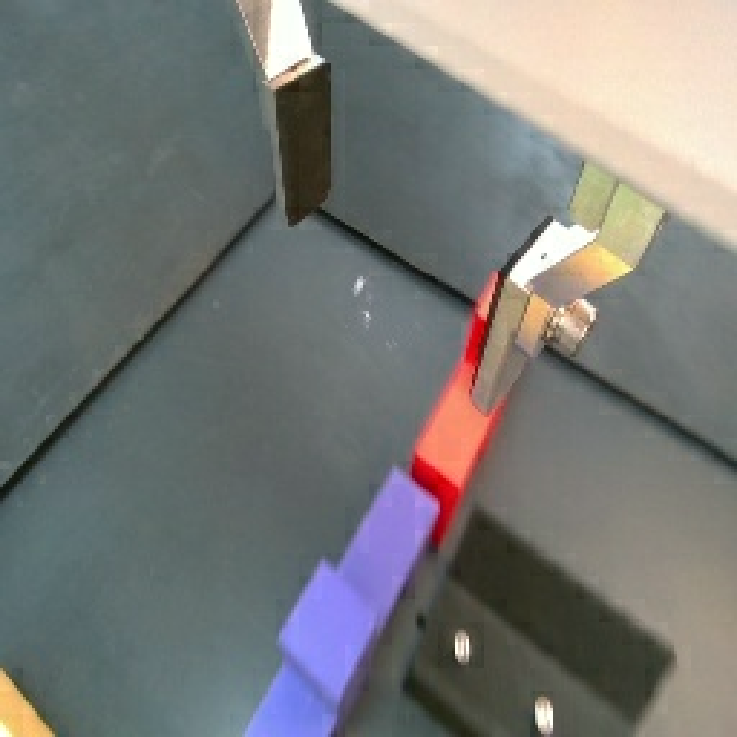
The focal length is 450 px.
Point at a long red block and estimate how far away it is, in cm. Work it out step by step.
Position in the image: (447, 453)
Edges: (441, 400), (496, 423)
Apparent span = √((496 − 441)² + (423 − 400)²) = 60 px
Physical span ≈ 3.6 cm
Distance from the camera = focal length × physical span / apparent span = 450 × 3.6 / 60 = 27.0 cm
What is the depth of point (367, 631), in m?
0.18
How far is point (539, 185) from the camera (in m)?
0.37
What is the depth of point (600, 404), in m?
0.35
